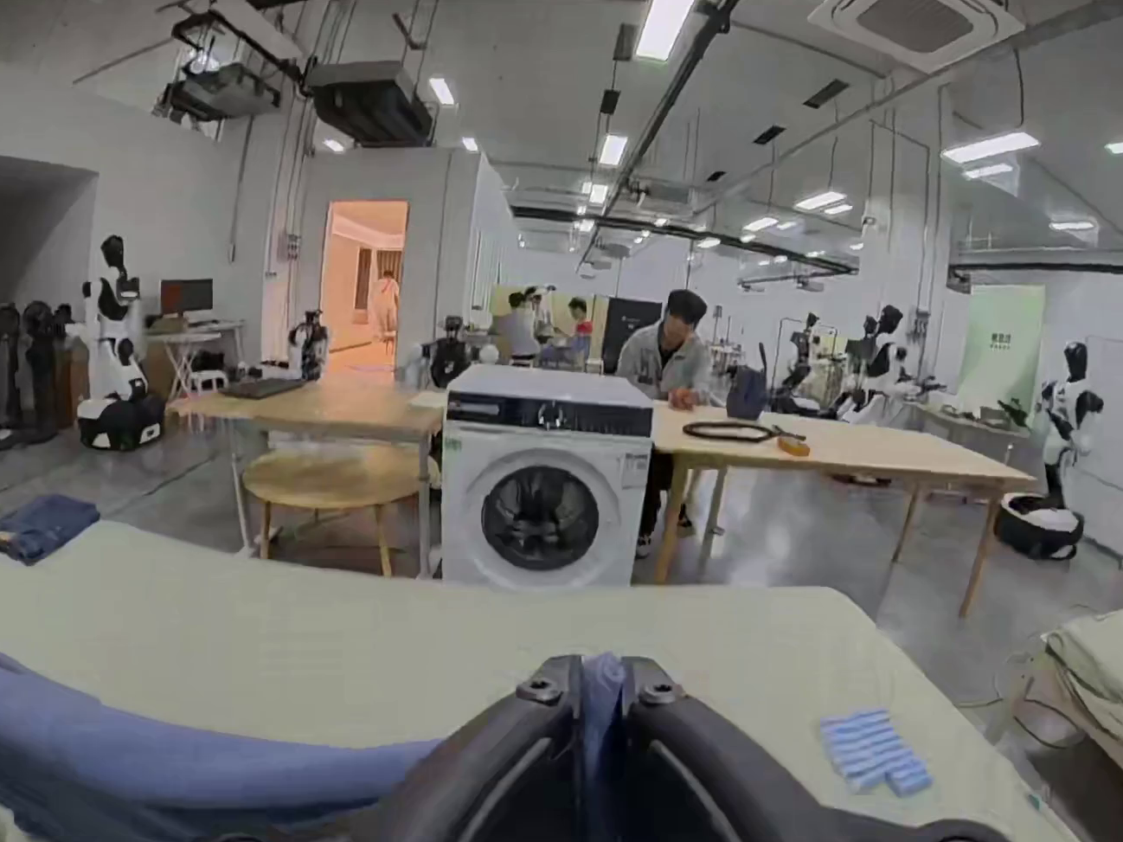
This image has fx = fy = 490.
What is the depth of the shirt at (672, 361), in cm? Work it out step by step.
True span ~ 46.8 cm
Endpoints: (618, 356), (709, 366)
Apparent span = sqrt((709 - 618)**2 + (366 - 356)**2) = 92 px
Depth = focal length * true span / apparent span = 490 * 46.8 / 92 = 249.3 cm
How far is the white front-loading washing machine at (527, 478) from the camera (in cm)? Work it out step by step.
True span ~ 57.8 cm
Endpoints: (442, 471), (644, 489)
Apparent span = sqrt((644 - 442)**2 + (489 - 471)**2) = 203 px
Depth = focal length * true span / apparent span = 490 * 57.8 / 203 = 139.5 cm
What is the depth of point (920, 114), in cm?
472.0
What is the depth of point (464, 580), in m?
1.432
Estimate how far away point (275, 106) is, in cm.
398.9
